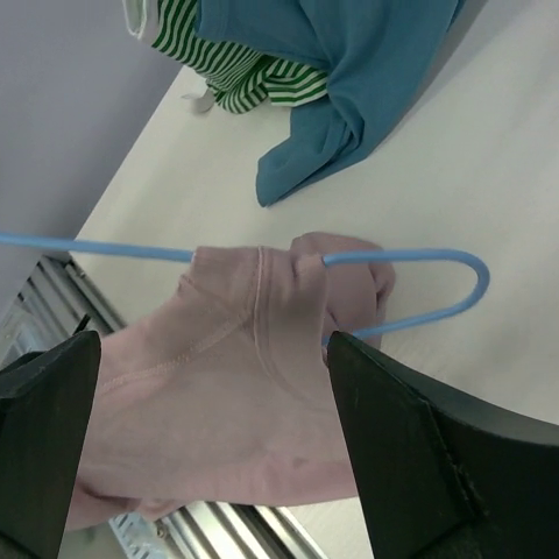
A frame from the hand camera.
Question: Straight-line distance, gripper fingertips to the cloth at (374, 47)? Report lengths in mm.
Answer: 338

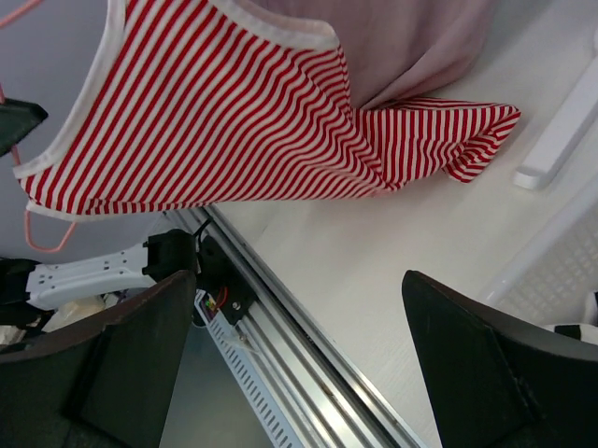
Question: Straight-line distance, gripper fingertips to the basket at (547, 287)? Report lengths in mm.
Answer: 279

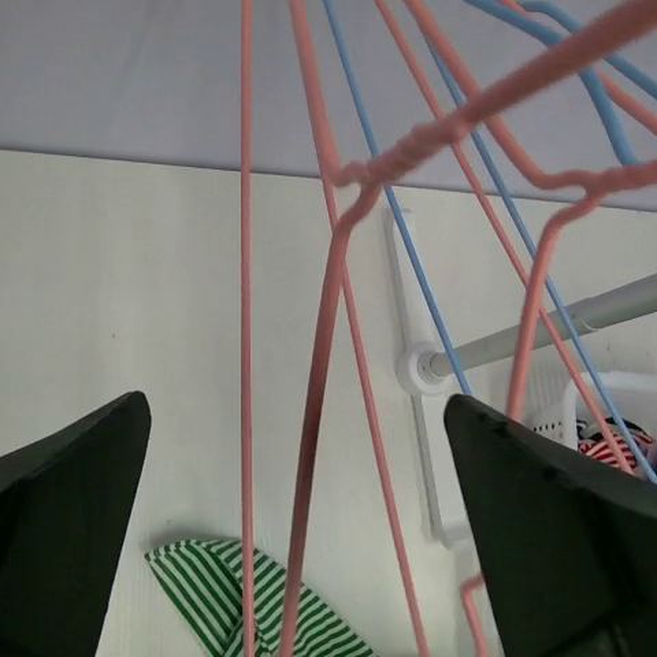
Question: Straight-line distance, gripper fingertips to the cloth at (199, 574)? Report lengths in mm.
Answer: 378

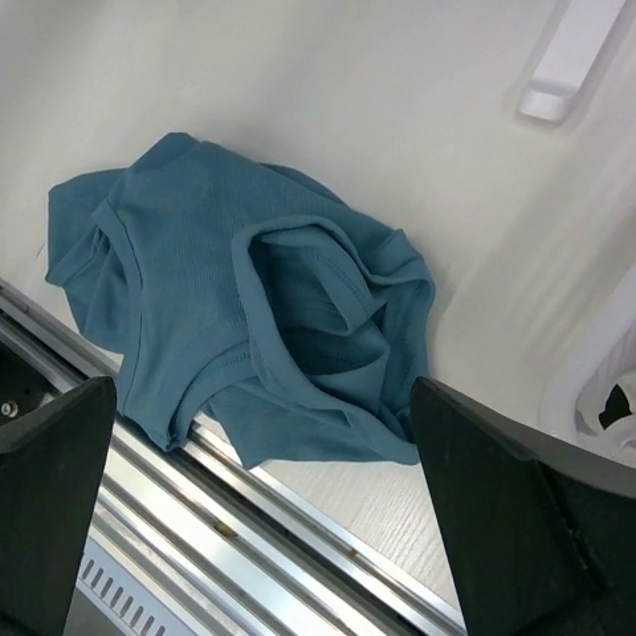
Question: Straight-line distance, gripper fingertips to the cloth at (260, 305)? Report lengths in mm.
Answer: 167

